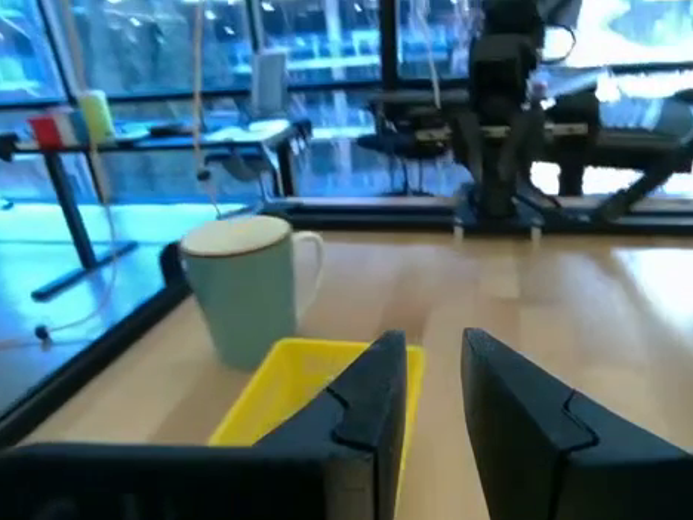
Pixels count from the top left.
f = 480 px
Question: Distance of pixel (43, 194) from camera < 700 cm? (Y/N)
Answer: Y

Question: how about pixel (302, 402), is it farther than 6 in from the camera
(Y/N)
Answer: Y

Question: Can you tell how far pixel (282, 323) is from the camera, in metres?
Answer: 0.436 m, roughly.

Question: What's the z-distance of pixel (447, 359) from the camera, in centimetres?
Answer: It's about 42.2 cm away.

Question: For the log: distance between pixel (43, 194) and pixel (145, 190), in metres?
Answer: Best guess: 0.865 m.

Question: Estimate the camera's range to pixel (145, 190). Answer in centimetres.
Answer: Around 355.2 cm.

